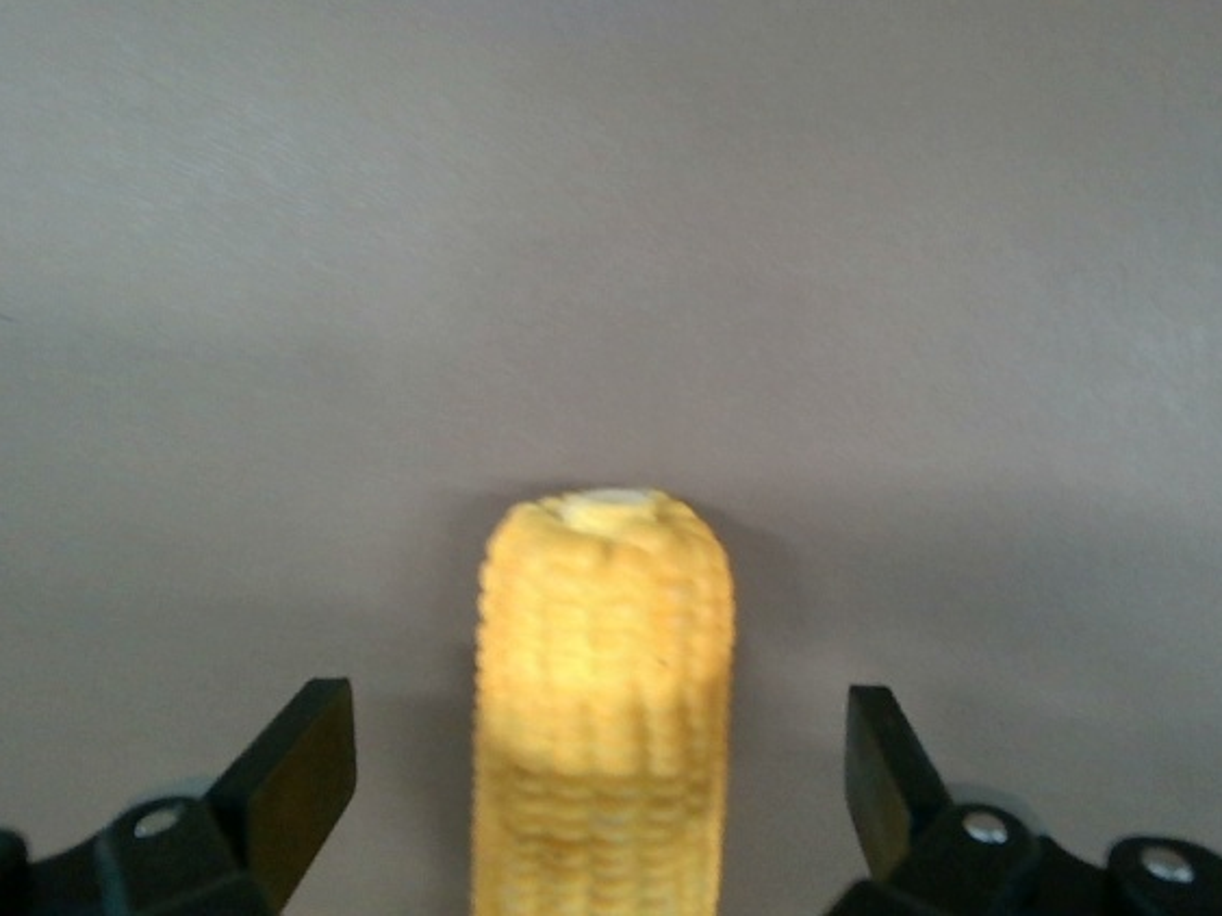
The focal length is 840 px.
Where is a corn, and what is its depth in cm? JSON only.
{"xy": [606, 591], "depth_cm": 14.9}
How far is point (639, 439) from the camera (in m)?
0.187
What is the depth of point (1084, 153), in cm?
18.3
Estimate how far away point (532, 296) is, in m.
0.185
